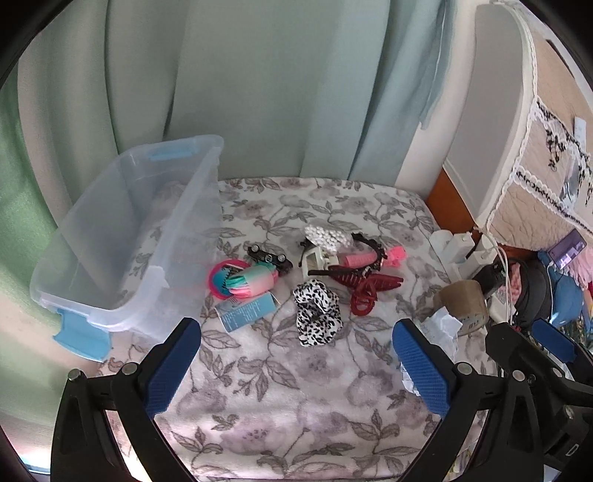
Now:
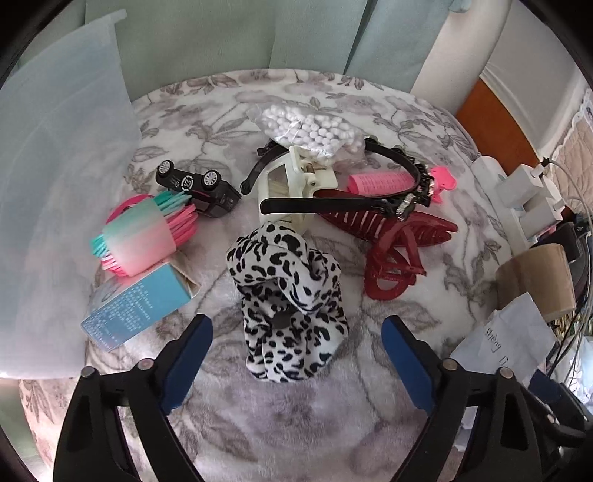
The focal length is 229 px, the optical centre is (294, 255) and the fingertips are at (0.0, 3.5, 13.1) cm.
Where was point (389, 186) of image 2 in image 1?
[364, 262]
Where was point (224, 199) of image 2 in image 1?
[288, 268]
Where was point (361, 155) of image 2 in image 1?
[351, 247]
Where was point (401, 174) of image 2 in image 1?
[372, 254]
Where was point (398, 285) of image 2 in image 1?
[367, 308]
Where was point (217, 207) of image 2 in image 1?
[283, 271]
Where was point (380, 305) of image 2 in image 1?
[359, 318]
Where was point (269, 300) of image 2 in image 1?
[310, 310]
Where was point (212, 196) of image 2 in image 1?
[282, 266]
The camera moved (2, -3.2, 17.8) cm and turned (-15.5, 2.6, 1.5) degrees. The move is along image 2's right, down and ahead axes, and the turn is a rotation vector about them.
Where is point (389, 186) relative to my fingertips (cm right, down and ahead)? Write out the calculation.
Same point in image 1: (364, 262)
Lens distortion: too large to triangulate
Depth ≈ 15.4 cm
Right of the camera ≈ 7.0 cm
Down from the camera ≈ -5.1 cm
From the fingertips = (right, down, depth) - fingertips = (7.0, -5.1, 15.4) - (0.0, 3.5, 13.1) = (7.0, -8.6, 2.3) cm
Between the fingers? no
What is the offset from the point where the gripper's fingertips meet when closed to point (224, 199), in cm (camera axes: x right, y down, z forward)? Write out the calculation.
Same point in image 1: (288, 268)
Lens distortion: small
With the camera's turn undone = (288, 268) rotated by (15.5, -2.6, -1.5) degrees = (277, 206)
Disparity in x = 277 - 224 = 53 px
Pixels from centre = 277 - 294 = -17 px
Depth = (focal length × move right - pixels from centre × move ahead) / disparity = (229 × 2 - (-17) × 17.8) / 53 = (458 - (-302.6)) / 53 = 760.6 / 53 = 14.4 cm
Right of the camera ≈ -4.7 cm
Down from the camera ≈ -3.7 cm
From the fingertips = (right, down, depth) - fingertips = (-4.7, -3.7, 14.4) - (0.0, 3.5, 13.1) = (-4.7, -7.2, 1.3) cm
Between the fingers? no
